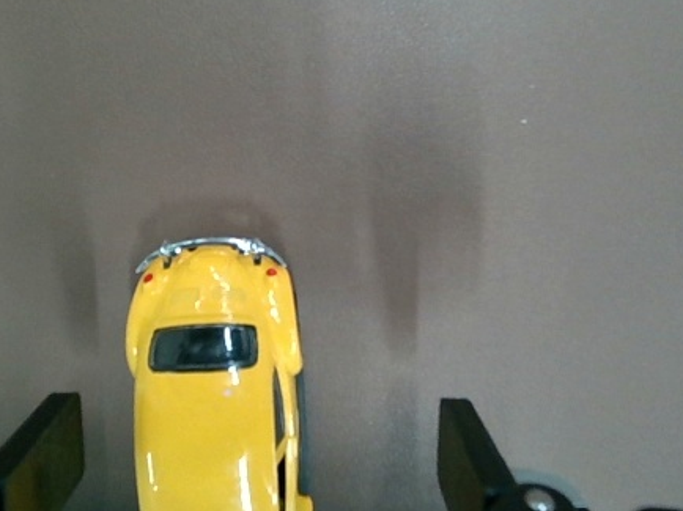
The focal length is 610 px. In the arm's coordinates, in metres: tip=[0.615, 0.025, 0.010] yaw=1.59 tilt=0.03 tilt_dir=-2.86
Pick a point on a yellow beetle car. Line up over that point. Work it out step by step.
Yellow beetle car: pixel (214, 417)
Where the gripper would land: (265, 410)
Offset right in the image ≈ -0.012 m
Offset up in the image ≈ 0.005 m
Image right, in the arm's axes = (cos(yaw), sin(yaw)) = (cos(1.59), sin(1.59)) = (-0.019, 1.000)
Image up, in the arm's axes = (-sin(yaw), cos(yaw)) = (-1.000, -0.019)
Move = offset right × image right + offset up × image up = -0.012 × (-0.019, 1.000) + 0.005 × (-1.000, -0.019) = (-0.005, -0.012) m
Goal = tip + move = (0.615, 0.025) + (-0.005, -0.012) = (0.610, 0.013) m
Distance to move = √((-0.005)² + (-0.012)²) = 0.013 m
Lined up already (within 0.02 m)? 0.013 < 0.02, so yes
